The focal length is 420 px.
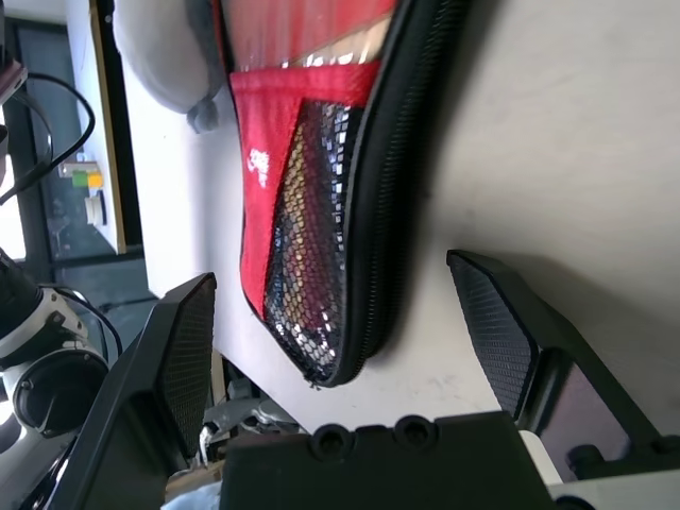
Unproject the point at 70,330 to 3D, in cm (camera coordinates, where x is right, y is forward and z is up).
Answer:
(-23.2, 36.6, -6.7)

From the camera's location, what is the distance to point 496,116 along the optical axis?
0.407ft

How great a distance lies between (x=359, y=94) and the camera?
0.448ft

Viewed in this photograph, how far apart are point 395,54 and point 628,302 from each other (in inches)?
3.63

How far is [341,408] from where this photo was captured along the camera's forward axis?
0.236 meters

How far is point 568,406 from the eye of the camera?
0.266ft

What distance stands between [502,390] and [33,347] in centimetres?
37.2

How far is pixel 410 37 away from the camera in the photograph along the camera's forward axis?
12.2cm

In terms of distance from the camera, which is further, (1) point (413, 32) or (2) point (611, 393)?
(1) point (413, 32)

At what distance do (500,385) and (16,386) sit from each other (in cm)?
36.5

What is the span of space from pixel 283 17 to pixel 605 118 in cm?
13.0

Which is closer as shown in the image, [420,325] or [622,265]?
[622,265]

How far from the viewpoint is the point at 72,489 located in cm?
6.3

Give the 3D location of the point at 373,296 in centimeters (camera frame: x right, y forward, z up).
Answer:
(1.5, 16.5, -1.6)

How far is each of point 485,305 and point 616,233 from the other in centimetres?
3.5

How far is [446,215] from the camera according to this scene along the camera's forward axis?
0.146m

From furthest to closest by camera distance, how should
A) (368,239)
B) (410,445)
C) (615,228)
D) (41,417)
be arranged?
(41,417)
(368,239)
(615,228)
(410,445)

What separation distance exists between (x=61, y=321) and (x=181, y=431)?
0.339 metres

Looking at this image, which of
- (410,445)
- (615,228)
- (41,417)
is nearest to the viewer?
(410,445)

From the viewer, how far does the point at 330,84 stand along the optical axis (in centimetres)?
14.7

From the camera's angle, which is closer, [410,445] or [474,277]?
[410,445]

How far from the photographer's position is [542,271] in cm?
12.0

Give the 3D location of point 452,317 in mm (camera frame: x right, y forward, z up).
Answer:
(43, 153, -23)
